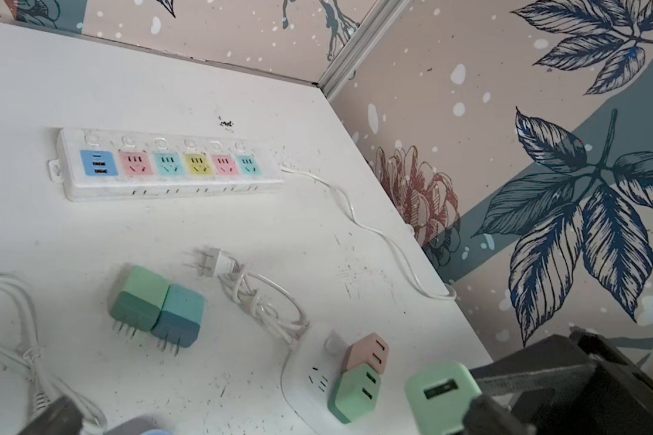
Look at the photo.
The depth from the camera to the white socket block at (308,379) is 16.4 inches.
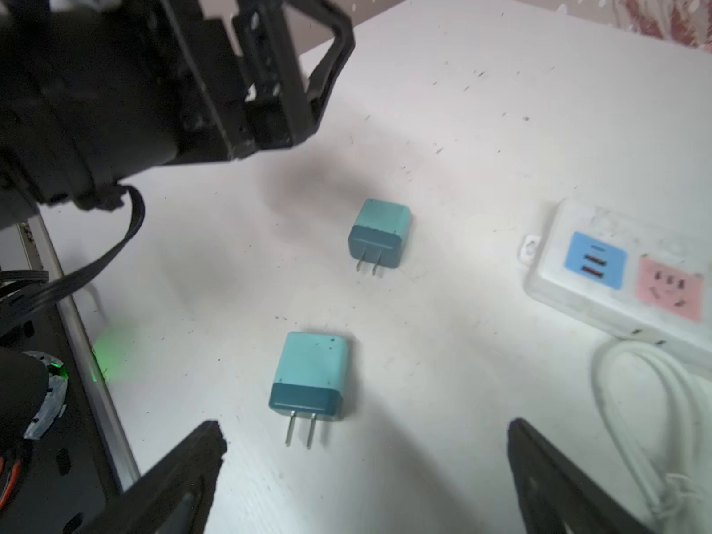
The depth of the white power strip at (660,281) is 7.6 inches.
